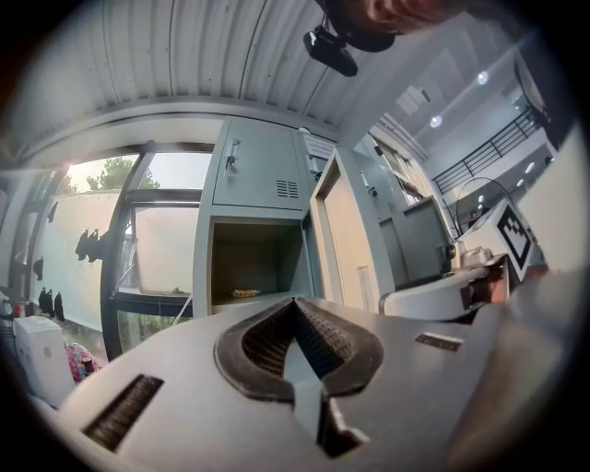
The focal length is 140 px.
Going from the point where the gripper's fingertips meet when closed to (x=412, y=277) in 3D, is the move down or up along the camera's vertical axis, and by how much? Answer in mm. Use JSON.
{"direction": "down", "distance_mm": 88}

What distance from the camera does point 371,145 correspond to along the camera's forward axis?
2.07m

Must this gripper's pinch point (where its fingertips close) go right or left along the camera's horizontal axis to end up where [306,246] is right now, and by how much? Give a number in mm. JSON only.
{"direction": "right", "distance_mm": 28}

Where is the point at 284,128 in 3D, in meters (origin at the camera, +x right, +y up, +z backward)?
(-0.038, 0.465, -0.537)

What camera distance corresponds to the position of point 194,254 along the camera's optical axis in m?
0.26

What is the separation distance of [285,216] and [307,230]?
7.2cm

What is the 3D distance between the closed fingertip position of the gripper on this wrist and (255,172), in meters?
0.39

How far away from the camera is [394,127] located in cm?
320.4

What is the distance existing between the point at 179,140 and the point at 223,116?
1.783ft

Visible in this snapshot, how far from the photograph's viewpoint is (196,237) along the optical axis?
0.28 metres

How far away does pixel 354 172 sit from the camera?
15.2 cm

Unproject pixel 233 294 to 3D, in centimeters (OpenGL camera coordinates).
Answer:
(-20.0, -21.0, -42.6)

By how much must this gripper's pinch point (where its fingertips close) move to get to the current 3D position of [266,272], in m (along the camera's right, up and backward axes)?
(-0.143, -0.152, -0.583)

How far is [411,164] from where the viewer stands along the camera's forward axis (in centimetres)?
407.6

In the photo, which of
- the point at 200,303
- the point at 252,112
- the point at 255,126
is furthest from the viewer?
the point at 252,112

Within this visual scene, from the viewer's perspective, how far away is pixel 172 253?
0.89 meters

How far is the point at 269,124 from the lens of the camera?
512mm

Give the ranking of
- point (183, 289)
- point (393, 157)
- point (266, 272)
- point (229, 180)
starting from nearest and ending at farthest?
point (229, 180) → point (266, 272) → point (183, 289) → point (393, 157)

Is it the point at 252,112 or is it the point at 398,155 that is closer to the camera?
the point at 252,112

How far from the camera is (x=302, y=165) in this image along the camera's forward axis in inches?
19.01

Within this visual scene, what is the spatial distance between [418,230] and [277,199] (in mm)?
451

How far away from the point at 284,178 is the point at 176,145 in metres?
1.55

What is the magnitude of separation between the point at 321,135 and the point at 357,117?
0.46 meters

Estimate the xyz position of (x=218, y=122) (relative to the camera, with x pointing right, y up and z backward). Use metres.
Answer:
(-0.692, 1.034, -1.006)

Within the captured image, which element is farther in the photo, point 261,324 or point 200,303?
point 200,303

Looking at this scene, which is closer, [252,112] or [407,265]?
[407,265]

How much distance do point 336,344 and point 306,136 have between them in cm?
71.4
